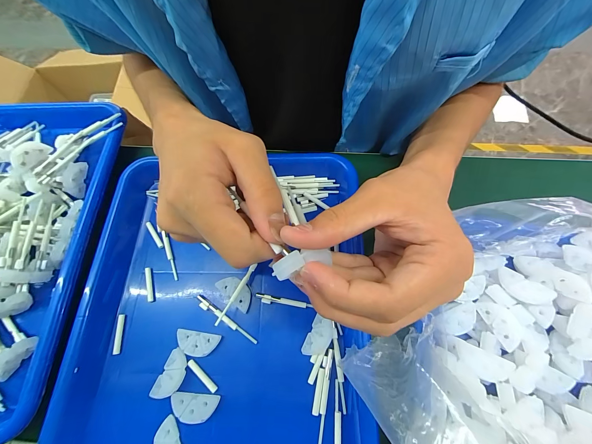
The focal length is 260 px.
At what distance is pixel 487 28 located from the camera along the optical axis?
16.1cm

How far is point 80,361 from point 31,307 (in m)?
0.088

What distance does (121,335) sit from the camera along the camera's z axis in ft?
0.774

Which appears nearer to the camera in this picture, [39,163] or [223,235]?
[223,235]

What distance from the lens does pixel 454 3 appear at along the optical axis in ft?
0.493

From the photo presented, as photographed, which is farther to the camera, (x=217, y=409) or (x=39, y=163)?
(x=39, y=163)

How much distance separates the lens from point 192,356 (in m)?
0.223

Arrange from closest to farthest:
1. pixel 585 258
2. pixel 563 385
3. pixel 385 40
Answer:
pixel 385 40 < pixel 563 385 < pixel 585 258

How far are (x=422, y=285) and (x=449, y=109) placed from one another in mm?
207

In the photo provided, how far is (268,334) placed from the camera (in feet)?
0.753

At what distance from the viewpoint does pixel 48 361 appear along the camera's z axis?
21.0 cm

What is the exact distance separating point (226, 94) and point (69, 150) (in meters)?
0.192

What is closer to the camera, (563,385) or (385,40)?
(385,40)

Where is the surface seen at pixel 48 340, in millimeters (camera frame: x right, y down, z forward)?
(-206, 99, 213)

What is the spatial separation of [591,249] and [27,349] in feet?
1.602

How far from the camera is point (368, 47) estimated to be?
0.161m

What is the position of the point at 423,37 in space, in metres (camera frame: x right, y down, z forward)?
(0.083, -0.120, 0.167)

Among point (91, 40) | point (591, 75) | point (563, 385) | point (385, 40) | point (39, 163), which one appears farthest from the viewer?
point (591, 75)

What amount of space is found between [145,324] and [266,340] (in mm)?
117

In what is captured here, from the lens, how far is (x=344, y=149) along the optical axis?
30.2cm

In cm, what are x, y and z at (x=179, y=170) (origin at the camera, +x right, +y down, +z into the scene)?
(-6.3, -2.8, 13.7)

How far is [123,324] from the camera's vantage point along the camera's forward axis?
0.240m

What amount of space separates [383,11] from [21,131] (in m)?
0.397
